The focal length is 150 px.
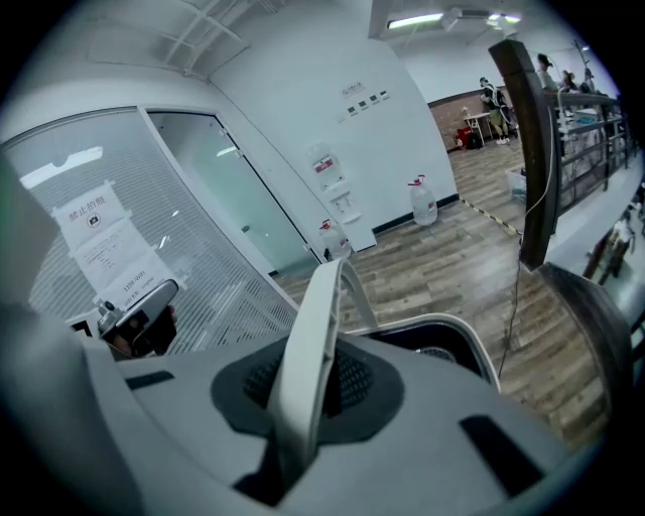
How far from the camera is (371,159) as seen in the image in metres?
1.432

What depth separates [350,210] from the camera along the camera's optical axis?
1568mm

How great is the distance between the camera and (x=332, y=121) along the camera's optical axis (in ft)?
4.136

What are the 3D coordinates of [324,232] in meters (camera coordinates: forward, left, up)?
(1.767, -0.056, 0.292)

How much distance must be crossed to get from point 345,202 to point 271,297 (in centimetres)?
116.1

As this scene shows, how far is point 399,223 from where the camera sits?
5.853 ft

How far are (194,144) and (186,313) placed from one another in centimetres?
208.9

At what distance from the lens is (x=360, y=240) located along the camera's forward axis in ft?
5.695

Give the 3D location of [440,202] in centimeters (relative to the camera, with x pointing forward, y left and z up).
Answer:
(151.9, -149.5, 67.8)

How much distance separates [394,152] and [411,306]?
4.991 ft

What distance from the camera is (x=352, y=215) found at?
1.592 metres

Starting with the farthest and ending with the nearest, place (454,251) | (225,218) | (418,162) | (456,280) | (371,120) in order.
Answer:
(225,218) > (418,162) > (371,120) > (454,251) > (456,280)

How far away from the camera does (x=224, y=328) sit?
72.1cm

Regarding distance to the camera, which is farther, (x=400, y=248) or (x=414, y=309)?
(x=400, y=248)

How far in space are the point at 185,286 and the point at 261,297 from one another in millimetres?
496

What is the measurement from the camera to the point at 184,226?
68.9 centimetres

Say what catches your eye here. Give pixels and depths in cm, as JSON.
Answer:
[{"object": "handle", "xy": [314, 333], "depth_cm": 7.6}]

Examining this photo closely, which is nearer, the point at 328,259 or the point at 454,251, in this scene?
the point at 454,251
